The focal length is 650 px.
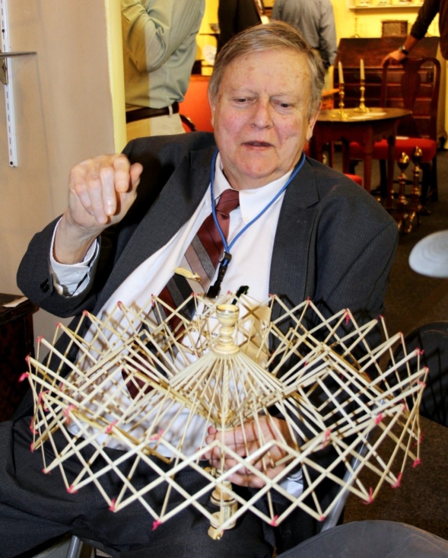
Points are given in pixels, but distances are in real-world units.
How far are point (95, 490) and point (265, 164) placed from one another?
664 mm

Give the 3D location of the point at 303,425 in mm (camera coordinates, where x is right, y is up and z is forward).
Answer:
(116, -214, 948)

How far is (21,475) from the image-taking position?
3.61 feet

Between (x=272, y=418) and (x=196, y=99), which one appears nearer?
(x=272, y=418)

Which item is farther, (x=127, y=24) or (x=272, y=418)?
(x=127, y=24)

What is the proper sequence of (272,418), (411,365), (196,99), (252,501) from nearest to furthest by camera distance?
(252,501), (272,418), (411,365), (196,99)

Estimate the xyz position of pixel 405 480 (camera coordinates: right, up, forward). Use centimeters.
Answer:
(54, -60, 193)

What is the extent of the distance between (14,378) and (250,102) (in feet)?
3.26

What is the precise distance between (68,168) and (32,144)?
0.52ft

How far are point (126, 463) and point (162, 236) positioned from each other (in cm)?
44

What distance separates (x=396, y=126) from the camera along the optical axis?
426 centimetres

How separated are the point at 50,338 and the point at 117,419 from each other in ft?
4.86

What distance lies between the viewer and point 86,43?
1.63 m

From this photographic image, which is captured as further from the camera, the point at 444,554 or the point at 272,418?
the point at 272,418

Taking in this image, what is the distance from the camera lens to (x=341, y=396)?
998 millimetres

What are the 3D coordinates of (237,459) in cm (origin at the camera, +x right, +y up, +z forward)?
(1, -15, 54)

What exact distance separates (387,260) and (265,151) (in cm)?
31

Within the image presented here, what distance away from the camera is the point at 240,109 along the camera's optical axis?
4.17 feet

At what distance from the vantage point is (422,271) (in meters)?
0.60

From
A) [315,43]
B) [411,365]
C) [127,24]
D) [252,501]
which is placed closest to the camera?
[252,501]

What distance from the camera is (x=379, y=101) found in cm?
700

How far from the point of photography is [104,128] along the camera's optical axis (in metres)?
1.67

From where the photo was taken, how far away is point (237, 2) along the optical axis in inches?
152
